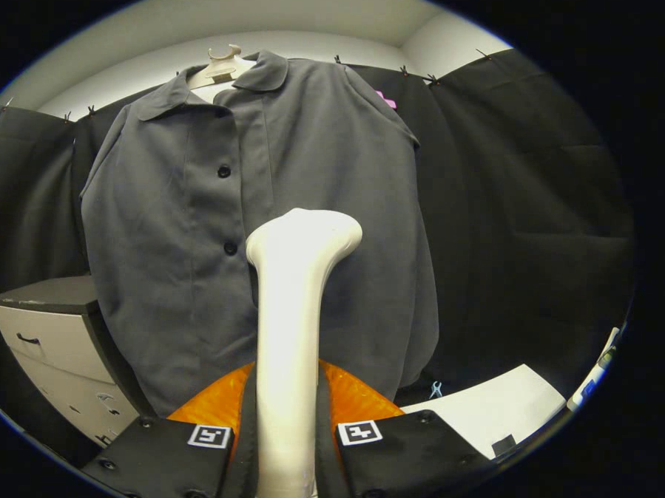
Input: which of the white garment steamer seen at (294, 335) and point (379, 174) does the camera see from farther away
Output: point (379, 174)
Input: What distance separates the grey shirt seen at (190, 232) from the camera?
Output: around 9.1 inches
Input: Depth of point (269, 438) from the viewer?
Output: around 2.7 inches
Input: How far would I have to move to get from the white garment steamer seen at (294, 335) to the grey shirt seen at (190, 232) in a straight line?
Output: around 7.8 inches
Input: What's the depth of point (342, 332) in this frame?
Output: around 10.0 inches
Input: How far away does point (211, 123) sit from the point where this was shot?
Output: around 9.0 inches
Input: By how much does the camera's distance to point (456, 136) exceed its distance to point (228, 153)?
Output: around 27.4 inches
Input: Tell me how far into the scene point (359, 421) sits, measured from the camera.
Output: around 2.8 inches
